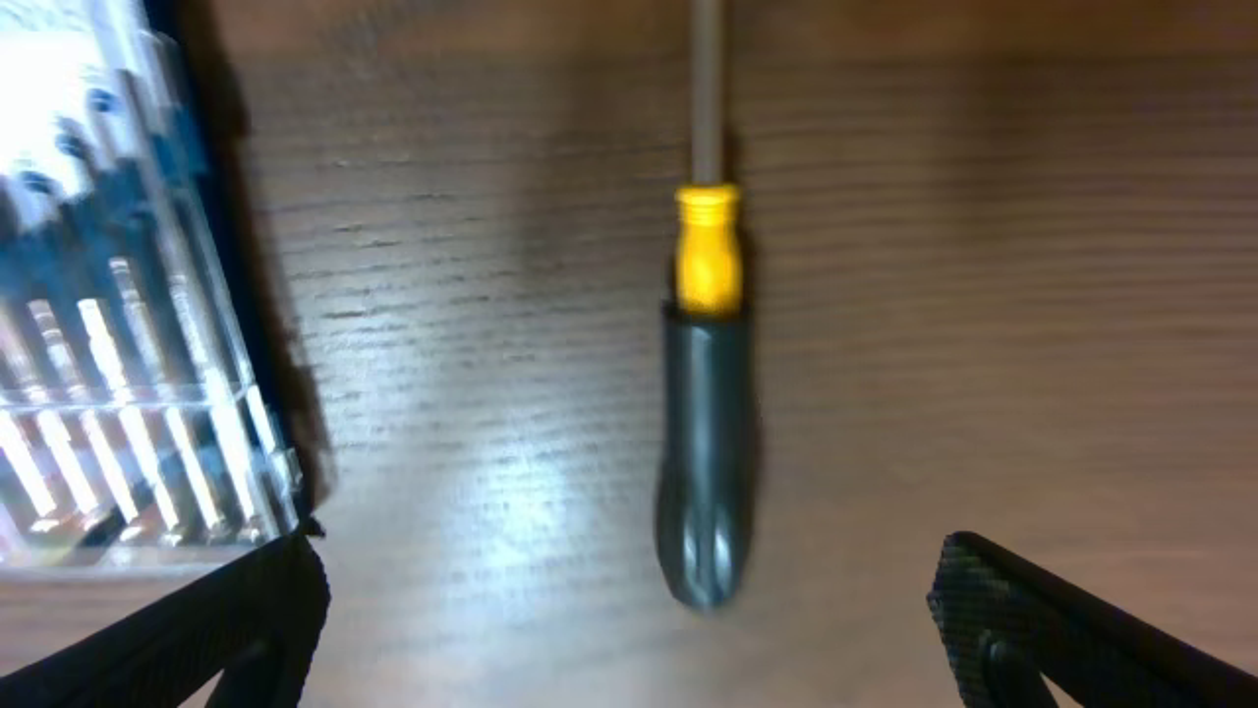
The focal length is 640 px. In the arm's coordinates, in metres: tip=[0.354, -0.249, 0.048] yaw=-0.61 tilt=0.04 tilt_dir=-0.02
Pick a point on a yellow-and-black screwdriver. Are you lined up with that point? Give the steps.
Yellow-and-black screwdriver: pixel (706, 433)
Where the gripper would land: (616, 401)
Gap right in the picture ≈ 0.019 m
Gap up in the picture ≈ 0.001 m
Picture right, in the arm's axes = (cos(yaw), sin(yaw)) = (cos(-0.61), sin(-0.61)) = (0.820, -0.573)
Picture up, in the arm's axes = (-sin(yaw), cos(yaw)) = (0.573, 0.820)
Move = gap right × picture right + gap up × picture up = 0.019 × (0.820, -0.573) + 0.001 × (0.573, 0.820) = (0.016, -0.010) m
Target = tip + move = (0.354, -0.249) + (0.016, -0.010) = (0.370, -0.259) m
Length of the move = √(0.016² + (-0.010)²) = 0.019 m
Lined up (within 0.02 m)? 0.019 < 0.02, so yes
